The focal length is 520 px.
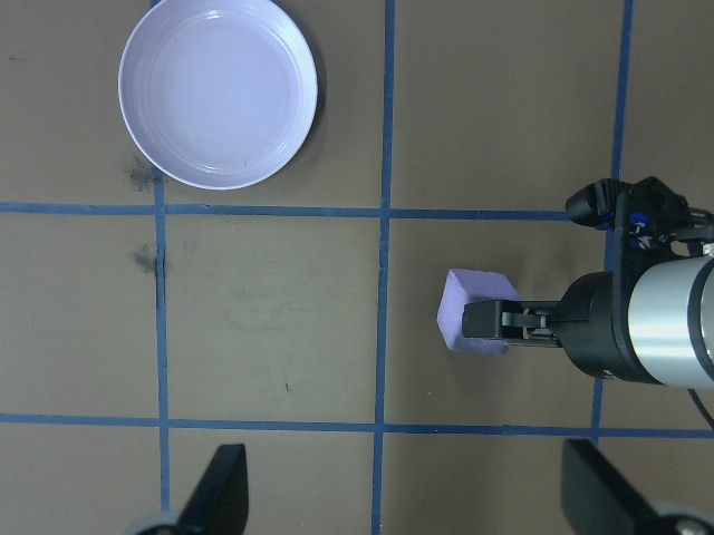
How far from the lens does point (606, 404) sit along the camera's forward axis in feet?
1.87

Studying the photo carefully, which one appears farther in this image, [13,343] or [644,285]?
[13,343]

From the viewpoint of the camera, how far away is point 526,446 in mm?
575

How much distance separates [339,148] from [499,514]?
0.45 metres

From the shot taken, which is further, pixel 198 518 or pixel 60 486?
pixel 60 486

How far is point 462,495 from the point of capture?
1.911 ft

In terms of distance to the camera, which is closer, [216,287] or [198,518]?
[198,518]

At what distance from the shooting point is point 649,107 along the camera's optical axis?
53.5 centimetres

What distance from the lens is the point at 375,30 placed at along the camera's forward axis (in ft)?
1.74

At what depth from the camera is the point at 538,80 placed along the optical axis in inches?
20.98

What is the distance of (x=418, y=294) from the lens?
0.56m

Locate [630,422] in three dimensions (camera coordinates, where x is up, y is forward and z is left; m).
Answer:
(-0.176, 0.571, -0.297)

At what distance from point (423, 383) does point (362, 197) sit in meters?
0.21

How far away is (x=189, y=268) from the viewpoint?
55.8cm

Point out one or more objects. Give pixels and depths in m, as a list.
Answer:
- empty lavender plate (218, 89): 0.534 m
- purple block (452, 313): 0.502 m

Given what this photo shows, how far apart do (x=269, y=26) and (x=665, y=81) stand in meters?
0.41

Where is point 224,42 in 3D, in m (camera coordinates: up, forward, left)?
(0.228, 0.529, 0.142)

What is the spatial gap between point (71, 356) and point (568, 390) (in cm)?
55.0
